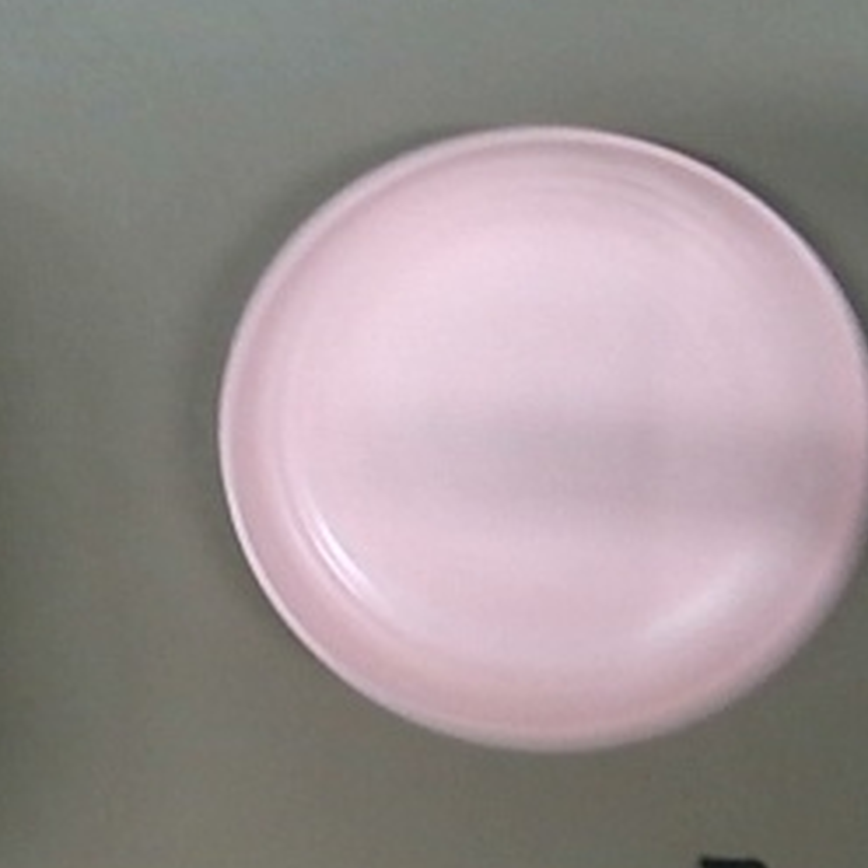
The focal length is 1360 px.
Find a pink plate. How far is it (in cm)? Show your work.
Position in the image: (554, 428)
Edge pixels: (551, 127), (551, 747)
Size in pixels = 747 − 127 = 620 px
Actual size ≈ 20.2 cm
Distance = focal length × actual size ÷ size in pixels = 1360 × 20.2 ÷ 620 = 44.3 cm
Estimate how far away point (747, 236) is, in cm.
40.2
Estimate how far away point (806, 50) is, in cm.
39.6
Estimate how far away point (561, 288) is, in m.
0.418
